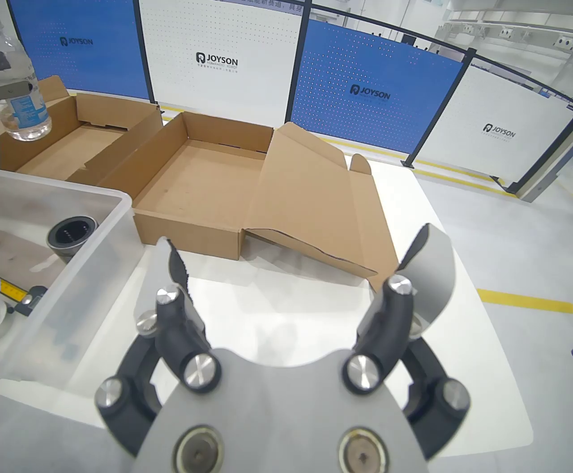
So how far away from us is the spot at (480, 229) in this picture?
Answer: From the look of it, the spot at (480, 229) is 1.8 metres from the camera.
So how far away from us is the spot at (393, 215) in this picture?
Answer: From the look of it, the spot at (393, 215) is 0.4 metres from the camera.
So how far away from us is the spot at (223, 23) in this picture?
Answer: From the look of it, the spot at (223, 23) is 1.8 metres from the camera.
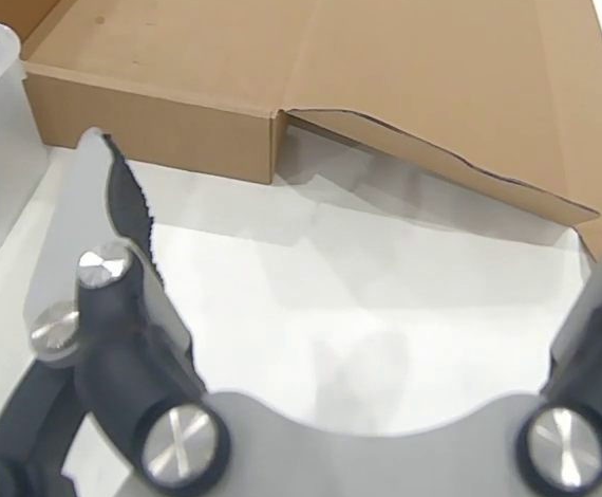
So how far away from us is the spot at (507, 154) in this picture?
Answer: From the look of it, the spot at (507, 154) is 0.3 metres from the camera.
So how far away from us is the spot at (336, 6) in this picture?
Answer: From the look of it, the spot at (336, 6) is 0.3 metres from the camera.
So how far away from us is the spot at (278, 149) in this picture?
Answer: From the look of it, the spot at (278, 149) is 0.3 metres from the camera.
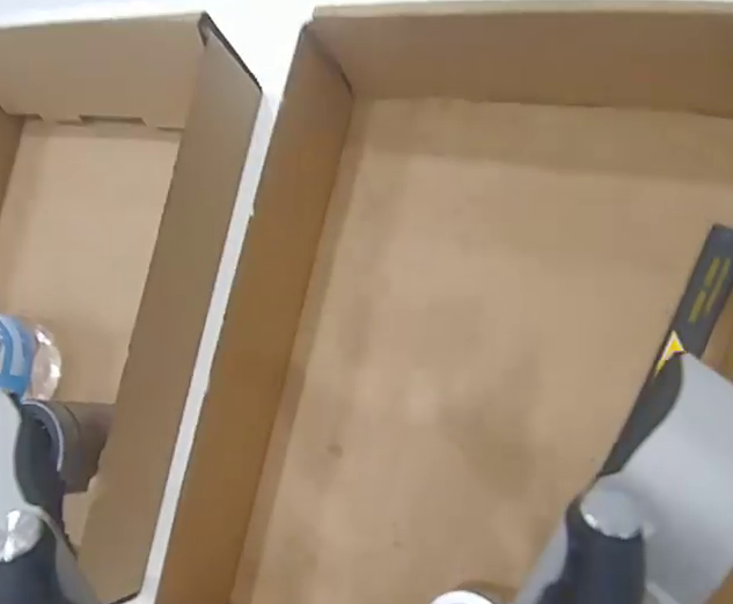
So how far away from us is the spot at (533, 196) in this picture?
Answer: From the look of it, the spot at (533, 196) is 0.3 metres from the camera.
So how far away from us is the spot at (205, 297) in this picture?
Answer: From the look of it, the spot at (205, 297) is 0.3 metres from the camera.
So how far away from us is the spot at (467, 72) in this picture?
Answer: From the look of it, the spot at (467, 72) is 0.3 metres from the camera.
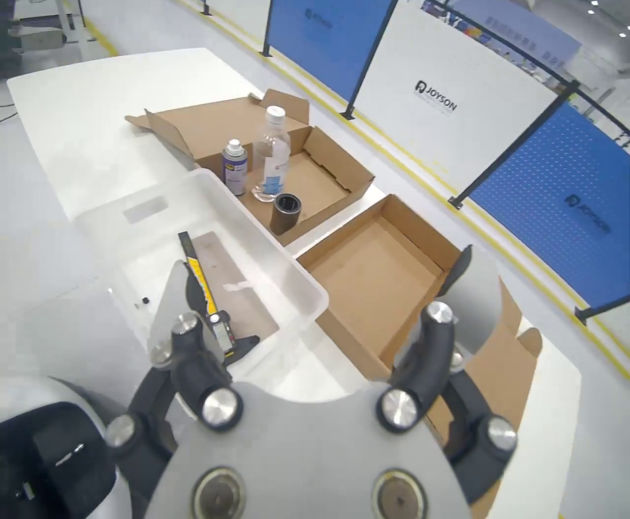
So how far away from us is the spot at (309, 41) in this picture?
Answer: From the look of it, the spot at (309, 41) is 2.5 metres from the camera.
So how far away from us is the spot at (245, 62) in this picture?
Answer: From the look of it, the spot at (245, 62) is 2.6 metres from the camera.
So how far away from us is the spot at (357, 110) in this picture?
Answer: From the look of it, the spot at (357, 110) is 2.5 metres from the camera.
